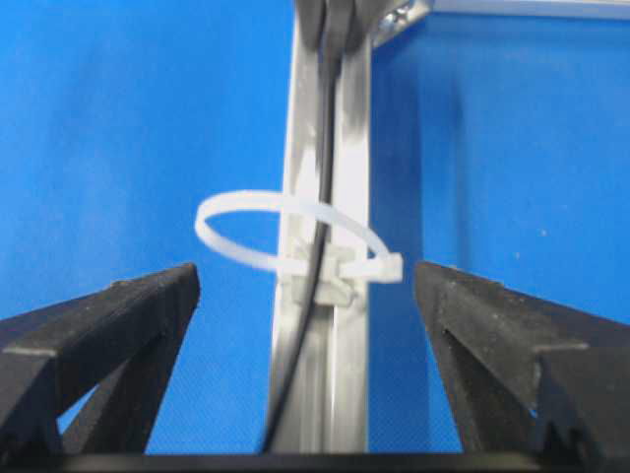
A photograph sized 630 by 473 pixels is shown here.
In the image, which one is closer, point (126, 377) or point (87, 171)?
point (126, 377)

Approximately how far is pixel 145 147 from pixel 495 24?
16.1 centimetres

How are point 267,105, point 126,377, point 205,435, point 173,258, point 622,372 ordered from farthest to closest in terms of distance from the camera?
point 267,105, point 173,258, point 205,435, point 126,377, point 622,372

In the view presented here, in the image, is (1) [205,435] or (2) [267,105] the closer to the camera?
(1) [205,435]

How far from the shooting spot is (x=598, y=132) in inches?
10.18

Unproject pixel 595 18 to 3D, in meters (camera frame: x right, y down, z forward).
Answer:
(0.125, -0.100, 0.282)

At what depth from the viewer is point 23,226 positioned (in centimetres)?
23.9

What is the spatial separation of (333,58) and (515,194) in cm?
8.7

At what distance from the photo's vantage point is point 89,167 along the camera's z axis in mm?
250

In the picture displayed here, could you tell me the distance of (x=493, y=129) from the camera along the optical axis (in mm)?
259

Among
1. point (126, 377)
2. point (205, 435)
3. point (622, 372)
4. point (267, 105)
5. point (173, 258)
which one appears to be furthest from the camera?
point (267, 105)

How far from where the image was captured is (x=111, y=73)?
270mm

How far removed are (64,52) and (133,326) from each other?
8.00 inches

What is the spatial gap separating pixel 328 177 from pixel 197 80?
0.086m

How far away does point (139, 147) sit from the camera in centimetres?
25.4

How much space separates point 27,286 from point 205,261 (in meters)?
0.064

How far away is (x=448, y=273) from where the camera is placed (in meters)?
0.137

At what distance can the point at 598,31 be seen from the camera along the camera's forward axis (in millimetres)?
281

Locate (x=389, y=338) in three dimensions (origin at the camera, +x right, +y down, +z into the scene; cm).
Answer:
(2.7, 3.2, 22.1)

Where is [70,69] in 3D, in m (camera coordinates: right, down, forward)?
(-0.102, -0.075, 0.271)

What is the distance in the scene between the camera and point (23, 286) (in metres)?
0.228

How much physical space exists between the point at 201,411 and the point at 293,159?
3.55 inches

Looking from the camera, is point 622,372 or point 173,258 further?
point 173,258
